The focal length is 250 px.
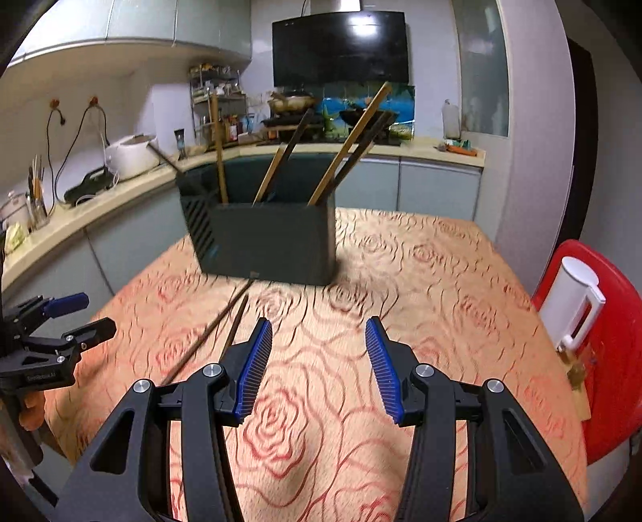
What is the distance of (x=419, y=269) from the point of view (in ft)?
1.142

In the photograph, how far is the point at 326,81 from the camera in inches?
47.11

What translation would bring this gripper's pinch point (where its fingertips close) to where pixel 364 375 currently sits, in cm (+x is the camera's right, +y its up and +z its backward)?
(4.1, -6.7, -7.9)

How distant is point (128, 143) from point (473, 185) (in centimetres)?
157.2

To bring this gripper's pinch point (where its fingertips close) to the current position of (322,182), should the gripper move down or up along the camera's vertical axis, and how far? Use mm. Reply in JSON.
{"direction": "up", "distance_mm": 119}

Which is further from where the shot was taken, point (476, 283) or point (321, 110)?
point (321, 110)

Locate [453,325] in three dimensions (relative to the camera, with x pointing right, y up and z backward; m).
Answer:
(0.156, -0.071, -0.250)

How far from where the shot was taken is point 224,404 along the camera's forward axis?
64mm

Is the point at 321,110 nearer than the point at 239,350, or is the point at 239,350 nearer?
the point at 239,350

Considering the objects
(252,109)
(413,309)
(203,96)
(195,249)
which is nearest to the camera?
(413,309)

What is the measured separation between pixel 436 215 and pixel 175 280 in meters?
1.063

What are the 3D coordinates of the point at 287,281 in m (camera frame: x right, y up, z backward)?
(-0.043, -0.025, -0.332)

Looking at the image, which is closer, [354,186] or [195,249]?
[195,249]

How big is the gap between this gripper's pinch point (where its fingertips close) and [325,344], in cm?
12.4

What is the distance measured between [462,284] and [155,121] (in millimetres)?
1460

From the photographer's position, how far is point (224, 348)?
0.237 meters

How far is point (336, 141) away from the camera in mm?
1108

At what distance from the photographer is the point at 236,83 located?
131.1 cm

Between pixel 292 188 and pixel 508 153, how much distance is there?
801 millimetres

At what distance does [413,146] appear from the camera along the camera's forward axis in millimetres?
1043

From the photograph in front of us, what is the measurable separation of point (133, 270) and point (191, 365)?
0.671 metres

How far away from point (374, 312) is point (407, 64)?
146.5 cm

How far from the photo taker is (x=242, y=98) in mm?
1380

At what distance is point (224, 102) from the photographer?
1278 mm

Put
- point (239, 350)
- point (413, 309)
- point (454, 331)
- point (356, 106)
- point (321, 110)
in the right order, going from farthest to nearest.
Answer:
point (321, 110)
point (356, 106)
point (413, 309)
point (454, 331)
point (239, 350)

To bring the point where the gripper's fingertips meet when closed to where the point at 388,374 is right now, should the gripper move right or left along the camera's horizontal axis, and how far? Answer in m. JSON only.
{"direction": "right", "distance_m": 0.024}

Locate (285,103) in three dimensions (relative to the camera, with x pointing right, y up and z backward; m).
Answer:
(-0.178, 0.845, -1.107)
